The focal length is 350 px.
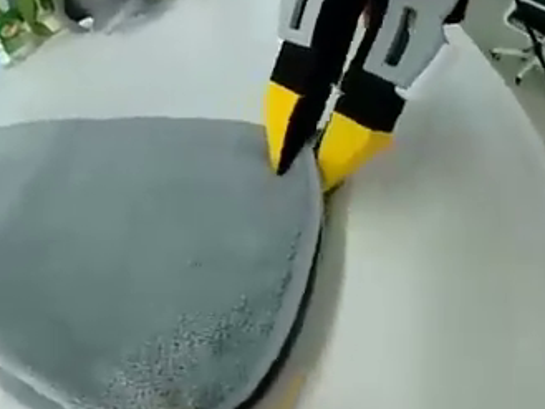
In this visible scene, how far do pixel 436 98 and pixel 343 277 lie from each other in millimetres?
172

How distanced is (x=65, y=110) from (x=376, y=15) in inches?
11.45

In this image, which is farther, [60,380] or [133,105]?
[133,105]

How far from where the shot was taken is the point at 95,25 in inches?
17.28

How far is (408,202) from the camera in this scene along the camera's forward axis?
0.173 meters

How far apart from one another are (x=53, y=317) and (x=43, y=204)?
8.2 cm

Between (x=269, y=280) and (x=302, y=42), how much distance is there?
0.111 m

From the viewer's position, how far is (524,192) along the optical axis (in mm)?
173

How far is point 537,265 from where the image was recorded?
141 millimetres

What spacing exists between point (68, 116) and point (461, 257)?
1.065 ft

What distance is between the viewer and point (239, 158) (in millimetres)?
188

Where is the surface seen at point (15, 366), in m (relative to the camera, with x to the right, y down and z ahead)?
(-0.114, 0.069, 0.113)

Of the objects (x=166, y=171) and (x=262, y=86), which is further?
(x=262, y=86)

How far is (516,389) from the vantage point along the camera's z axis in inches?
4.14

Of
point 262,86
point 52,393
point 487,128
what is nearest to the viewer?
point 52,393

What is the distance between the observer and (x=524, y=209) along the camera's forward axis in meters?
0.165

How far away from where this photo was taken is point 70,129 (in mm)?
229

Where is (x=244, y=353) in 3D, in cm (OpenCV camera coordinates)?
(-1.0, 5.3, 11.8)

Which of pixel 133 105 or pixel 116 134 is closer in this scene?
pixel 116 134

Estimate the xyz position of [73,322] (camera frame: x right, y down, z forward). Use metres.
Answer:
(-0.085, 0.049, 0.127)

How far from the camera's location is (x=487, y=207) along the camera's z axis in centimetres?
16.7

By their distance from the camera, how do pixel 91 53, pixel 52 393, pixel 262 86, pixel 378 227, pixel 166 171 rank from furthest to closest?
pixel 91 53, pixel 262 86, pixel 166 171, pixel 378 227, pixel 52 393

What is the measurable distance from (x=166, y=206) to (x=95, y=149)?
8.2cm
